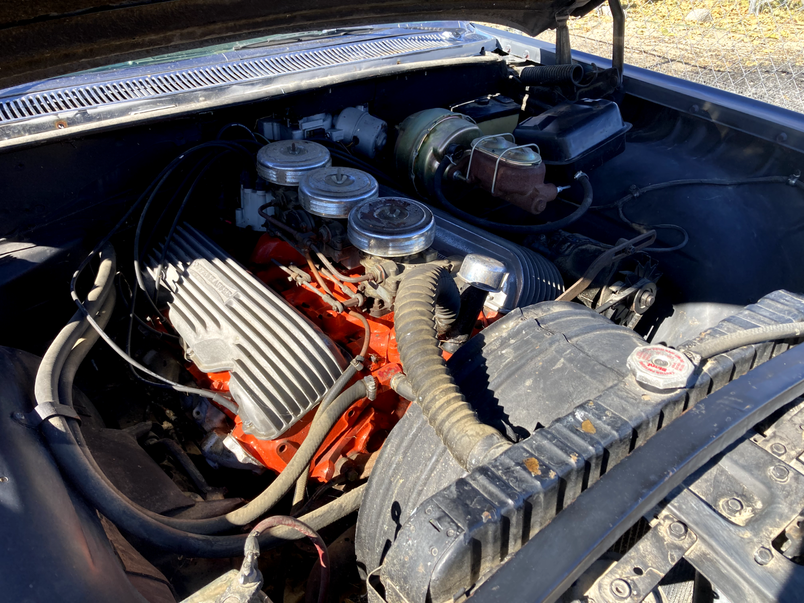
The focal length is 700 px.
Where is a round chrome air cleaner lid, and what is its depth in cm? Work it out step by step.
Position in the image: (391, 227)
Opposite edges: (347, 226), (435, 227)
Apparent size = √((435 - 347)² + (227 - 226)²) = 88 px
True size ≈ 14.1 cm
Distance = focal length · true size / apparent size = 700 · 14.1 / 88 = 112.2 cm
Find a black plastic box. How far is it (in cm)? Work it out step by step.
Position in the image: (576, 136)
Opposite edges: (517, 143), (630, 127)
Apparent size = √((630 - 517)² + (143 - 127)²) = 114 px
True size ≈ 24.8 cm
Distance = focal length · true size / apparent size = 700 · 24.8 / 114 = 152.3 cm
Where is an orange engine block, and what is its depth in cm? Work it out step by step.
Position in the image: (347, 336)
Opposite edges: (285, 242), (347, 474)
Apparent size = √((347 - 285)² + (474 - 242)²) = 240 px
True size ≈ 39.9 cm
Distance = focal length · true size / apparent size = 700 · 39.9 / 240 = 116.4 cm
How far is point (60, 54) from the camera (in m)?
0.814
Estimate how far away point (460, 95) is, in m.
1.688
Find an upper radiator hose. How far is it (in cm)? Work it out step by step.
Position in the image: (436, 372)
Opposite edges: (407, 273), (471, 468)
Apparent size = √((471 - 407)² + (468 - 273)²) = 205 px
True size ≈ 26.4 cm
Distance = focal length · true size / apparent size = 700 · 26.4 / 205 = 90.1 cm
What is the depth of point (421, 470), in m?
0.938
